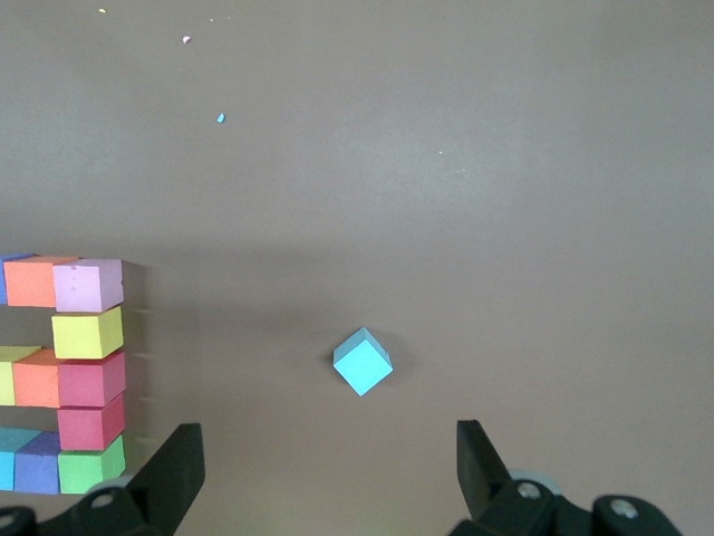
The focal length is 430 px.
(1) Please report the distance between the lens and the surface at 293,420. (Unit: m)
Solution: Maybe 0.660 metres.
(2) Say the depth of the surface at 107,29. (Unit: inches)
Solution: Somewhere near 22.4 inches.
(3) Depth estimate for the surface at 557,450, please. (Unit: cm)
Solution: It's roughly 67.6 centimetres from the lens.
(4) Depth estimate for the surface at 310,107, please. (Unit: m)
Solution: It's about 0.590 metres away.
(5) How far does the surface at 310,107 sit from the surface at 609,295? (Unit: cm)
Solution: Approximately 51.4 centimetres.
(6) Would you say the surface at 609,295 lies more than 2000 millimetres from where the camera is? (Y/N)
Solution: N
